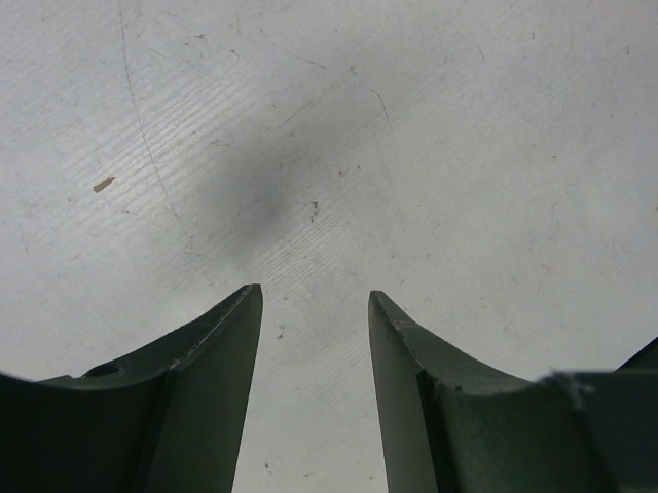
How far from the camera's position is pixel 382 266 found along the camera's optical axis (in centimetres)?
25.8

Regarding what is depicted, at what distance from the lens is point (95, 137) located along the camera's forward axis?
203 mm

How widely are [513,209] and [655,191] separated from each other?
0.391ft

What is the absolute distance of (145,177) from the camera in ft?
0.699

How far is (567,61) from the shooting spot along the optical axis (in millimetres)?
250

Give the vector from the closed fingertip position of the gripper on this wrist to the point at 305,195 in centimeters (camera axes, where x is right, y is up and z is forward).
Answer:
(-0.7, 4.9, 8.6)

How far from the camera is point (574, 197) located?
27.7 cm

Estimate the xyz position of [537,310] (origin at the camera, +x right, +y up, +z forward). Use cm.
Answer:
(15.5, -4.4, 29.6)

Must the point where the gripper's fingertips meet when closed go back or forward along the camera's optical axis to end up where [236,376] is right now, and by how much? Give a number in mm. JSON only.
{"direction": "back", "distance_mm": 35}

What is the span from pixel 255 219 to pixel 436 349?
0.534 ft

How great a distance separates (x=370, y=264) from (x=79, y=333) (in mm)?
174

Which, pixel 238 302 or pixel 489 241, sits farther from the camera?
pixel 489 241

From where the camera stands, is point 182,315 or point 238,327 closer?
point 238,327

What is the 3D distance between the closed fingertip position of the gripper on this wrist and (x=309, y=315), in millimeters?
109

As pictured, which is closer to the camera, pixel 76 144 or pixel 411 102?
pixel 76 144

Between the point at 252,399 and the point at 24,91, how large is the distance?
0.687 ft

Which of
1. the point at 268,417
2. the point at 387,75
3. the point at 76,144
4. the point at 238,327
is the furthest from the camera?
the point at 268,417

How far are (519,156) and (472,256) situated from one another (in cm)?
7.1

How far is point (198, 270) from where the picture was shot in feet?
0.762

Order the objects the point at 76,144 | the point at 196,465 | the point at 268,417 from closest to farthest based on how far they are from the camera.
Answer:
1. the point at 196,465
2. the point at 76,144
3. the point at 268,417

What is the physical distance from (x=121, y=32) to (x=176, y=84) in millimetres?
33

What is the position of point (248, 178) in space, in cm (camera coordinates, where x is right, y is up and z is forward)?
(-4.4, 4.1, 22.5)

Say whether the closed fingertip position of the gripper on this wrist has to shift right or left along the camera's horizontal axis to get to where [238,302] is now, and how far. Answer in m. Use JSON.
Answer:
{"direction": "left", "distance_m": 0.022}

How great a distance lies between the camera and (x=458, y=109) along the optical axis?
9.54 inches

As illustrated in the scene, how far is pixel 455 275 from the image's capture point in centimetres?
27.2

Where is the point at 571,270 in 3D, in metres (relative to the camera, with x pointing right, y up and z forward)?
(0.179, -0.014, 0.293)

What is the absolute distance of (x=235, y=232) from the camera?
0.232 meters
